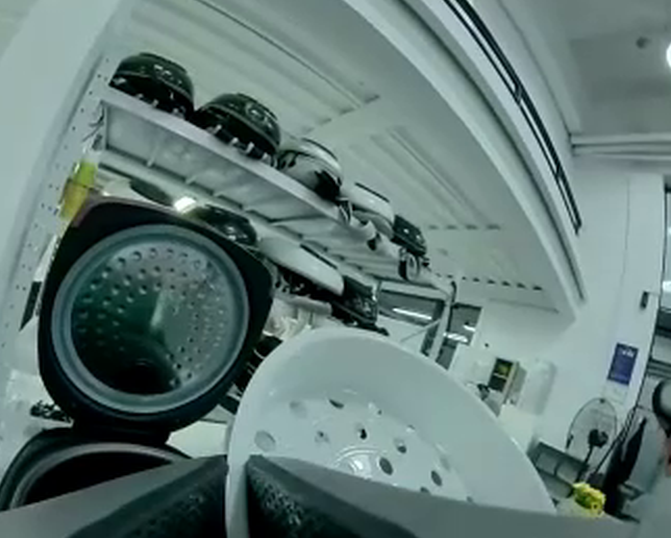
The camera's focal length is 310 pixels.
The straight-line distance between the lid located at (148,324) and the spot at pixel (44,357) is 0.4 feet.
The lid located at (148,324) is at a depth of 1.0 feet.
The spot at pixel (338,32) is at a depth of 4.4 feet.
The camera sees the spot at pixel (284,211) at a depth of 5.1 feet.
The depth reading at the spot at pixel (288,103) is 7.7 feet.
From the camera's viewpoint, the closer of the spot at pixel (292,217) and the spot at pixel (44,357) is the spot at pixel (44,357).
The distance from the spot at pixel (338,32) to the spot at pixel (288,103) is 3.6 feet.
